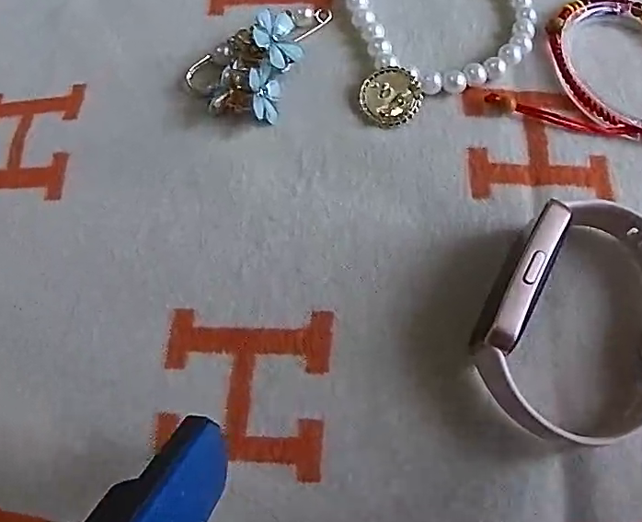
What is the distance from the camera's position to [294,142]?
0.169 m

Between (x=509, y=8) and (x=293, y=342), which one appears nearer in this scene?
(x=293, y=342)

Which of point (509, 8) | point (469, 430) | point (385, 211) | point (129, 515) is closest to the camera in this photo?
point (129, 515)

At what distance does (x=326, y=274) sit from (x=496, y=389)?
5.5cm

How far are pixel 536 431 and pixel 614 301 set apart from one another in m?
0.047

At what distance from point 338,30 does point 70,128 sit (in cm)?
9.7

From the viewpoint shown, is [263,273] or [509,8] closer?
[263,273]

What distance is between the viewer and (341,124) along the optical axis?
170mm

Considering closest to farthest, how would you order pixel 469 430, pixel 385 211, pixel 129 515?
1. pixel 129 515
2. pixel 469 430
3. pixel 385 211

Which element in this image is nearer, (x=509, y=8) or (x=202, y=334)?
(x=202, y=334)

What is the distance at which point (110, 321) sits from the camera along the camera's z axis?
6.10 inches

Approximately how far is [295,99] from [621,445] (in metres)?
0.141

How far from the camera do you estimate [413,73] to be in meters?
0.170

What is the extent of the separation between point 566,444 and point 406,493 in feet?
0.146

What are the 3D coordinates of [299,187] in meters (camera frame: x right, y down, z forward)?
(-0.007, -0.021, 0.164)

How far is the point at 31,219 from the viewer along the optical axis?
0.168 metres

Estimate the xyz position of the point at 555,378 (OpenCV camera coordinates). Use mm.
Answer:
(62, 32, 141)

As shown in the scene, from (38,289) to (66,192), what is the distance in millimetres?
32

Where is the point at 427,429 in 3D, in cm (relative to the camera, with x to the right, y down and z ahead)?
(2.6, 4.3, 13.9)

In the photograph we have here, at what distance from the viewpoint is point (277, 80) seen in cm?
17.3

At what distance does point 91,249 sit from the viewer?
163 mm

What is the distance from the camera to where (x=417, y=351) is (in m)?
0.146

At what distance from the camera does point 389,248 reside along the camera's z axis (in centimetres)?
15.6
